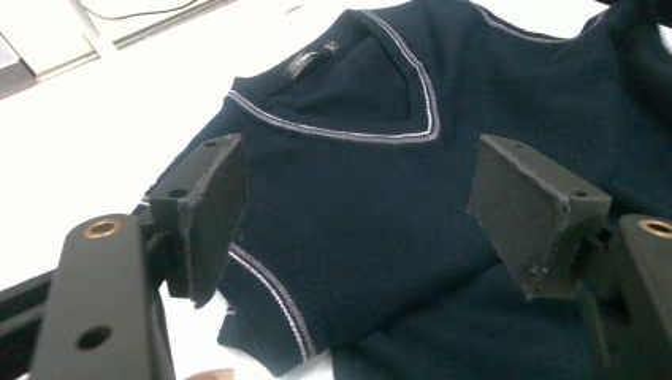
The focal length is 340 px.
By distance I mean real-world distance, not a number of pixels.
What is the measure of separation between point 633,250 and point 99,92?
16.55 inches

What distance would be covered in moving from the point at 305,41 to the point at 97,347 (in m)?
0.36

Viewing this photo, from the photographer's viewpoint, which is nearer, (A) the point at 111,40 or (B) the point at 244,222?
(B) the point at 244,222

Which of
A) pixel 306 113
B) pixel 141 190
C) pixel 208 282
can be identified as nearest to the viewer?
pixel 208 282

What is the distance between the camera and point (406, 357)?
0.609ft

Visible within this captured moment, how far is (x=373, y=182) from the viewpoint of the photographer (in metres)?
0.25

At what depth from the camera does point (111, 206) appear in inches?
9.72

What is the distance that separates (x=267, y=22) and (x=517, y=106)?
0.30 meters

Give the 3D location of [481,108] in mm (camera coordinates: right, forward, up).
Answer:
(123, 286, 68)

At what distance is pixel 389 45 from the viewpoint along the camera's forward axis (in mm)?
332

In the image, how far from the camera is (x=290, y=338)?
0.622ft

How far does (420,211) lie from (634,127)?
0.629 feet

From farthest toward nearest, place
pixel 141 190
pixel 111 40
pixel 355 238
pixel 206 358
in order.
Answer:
pixel 111 40
pixel 141 190
pixel 355 238
pixel 206 358

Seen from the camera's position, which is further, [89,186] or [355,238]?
[89,186]

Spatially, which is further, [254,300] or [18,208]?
[18,208]

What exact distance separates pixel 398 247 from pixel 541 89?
0.639 feet

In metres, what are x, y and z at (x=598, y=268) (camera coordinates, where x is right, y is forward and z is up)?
(0.057, 0.073, -0.017)

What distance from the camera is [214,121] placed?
0.940 ft

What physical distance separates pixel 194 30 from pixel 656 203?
0.47m

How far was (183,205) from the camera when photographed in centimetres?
7.5

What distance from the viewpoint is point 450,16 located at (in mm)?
350

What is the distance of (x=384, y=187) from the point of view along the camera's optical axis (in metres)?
0.25

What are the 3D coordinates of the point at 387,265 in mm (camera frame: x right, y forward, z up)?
(33, 212, -47)
